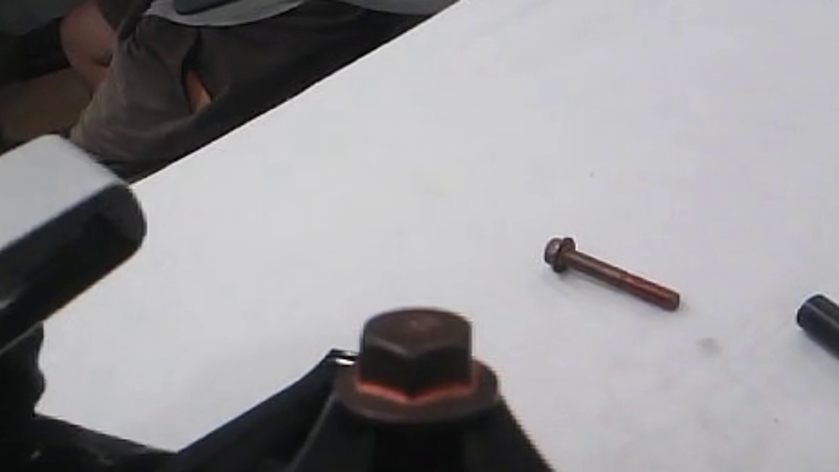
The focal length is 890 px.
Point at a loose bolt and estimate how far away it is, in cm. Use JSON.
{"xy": [607, 275], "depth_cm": 45.8}
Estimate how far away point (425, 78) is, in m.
0.667
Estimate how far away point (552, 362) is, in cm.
43.6
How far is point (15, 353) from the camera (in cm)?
17.4
